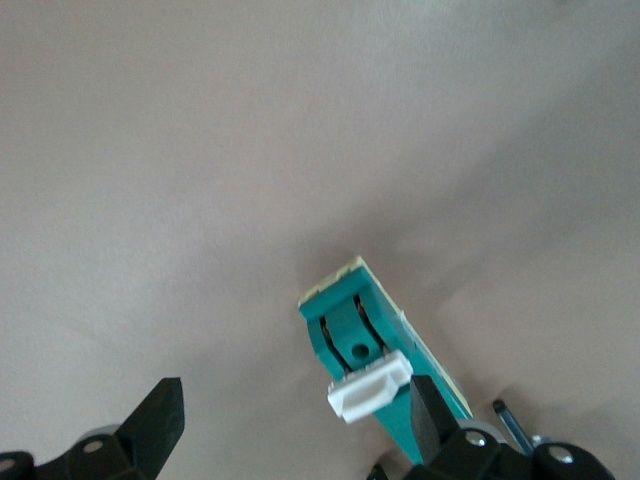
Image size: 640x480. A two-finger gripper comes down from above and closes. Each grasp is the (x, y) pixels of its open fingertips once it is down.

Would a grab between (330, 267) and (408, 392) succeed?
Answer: Yes

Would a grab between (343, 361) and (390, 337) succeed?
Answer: No

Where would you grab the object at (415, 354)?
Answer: [[312, 380], [421, 315]]

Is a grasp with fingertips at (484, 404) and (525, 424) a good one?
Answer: No

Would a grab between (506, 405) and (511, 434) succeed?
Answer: No

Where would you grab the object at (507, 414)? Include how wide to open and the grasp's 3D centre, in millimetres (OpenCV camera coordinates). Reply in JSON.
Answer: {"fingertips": [[486, 431], [529, 404]], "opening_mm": 31, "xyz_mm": [115, 110, 239]}

